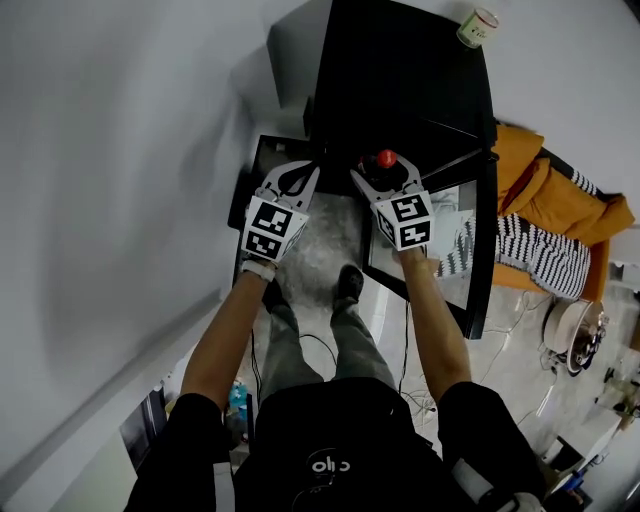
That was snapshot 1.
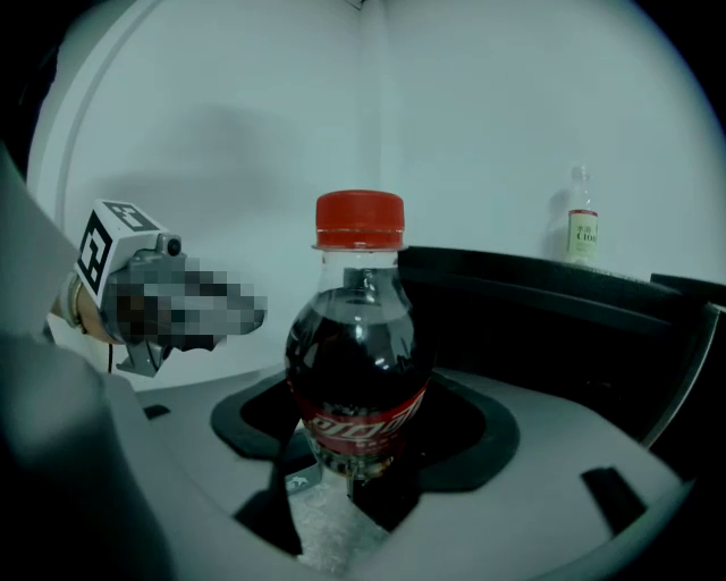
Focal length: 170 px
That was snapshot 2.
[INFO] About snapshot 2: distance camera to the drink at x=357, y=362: 4.8 cm
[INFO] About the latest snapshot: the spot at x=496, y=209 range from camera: 34.6 cm
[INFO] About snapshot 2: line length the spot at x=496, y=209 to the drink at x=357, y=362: 49.7 cm
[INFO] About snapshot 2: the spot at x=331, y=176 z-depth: 51.6 cm
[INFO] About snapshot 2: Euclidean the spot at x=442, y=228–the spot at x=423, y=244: 7.8 cm
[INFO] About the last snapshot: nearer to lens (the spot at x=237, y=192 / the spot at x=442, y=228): the spot at x=237, y=192
